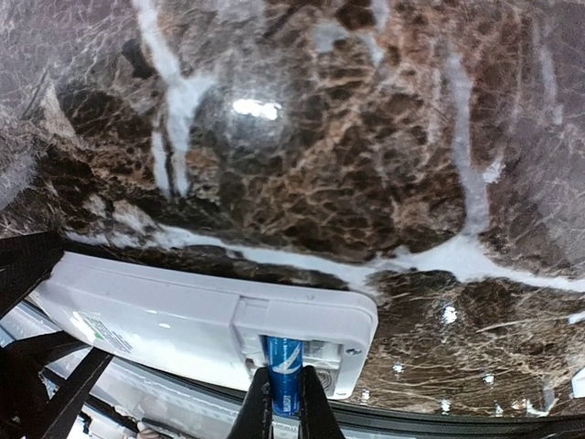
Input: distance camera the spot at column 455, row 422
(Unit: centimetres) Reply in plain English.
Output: Approximately 14.2 cm.
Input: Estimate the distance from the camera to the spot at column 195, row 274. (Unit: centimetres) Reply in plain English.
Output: Depth: 8.3 cm.
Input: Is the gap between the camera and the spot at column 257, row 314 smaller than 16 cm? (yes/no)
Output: yes
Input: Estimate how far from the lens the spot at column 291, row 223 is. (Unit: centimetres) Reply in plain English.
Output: It's about 6.8 cm away.
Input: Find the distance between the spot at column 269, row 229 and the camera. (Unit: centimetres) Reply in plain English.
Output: 7.0 cm.
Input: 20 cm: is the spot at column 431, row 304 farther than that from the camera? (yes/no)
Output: no
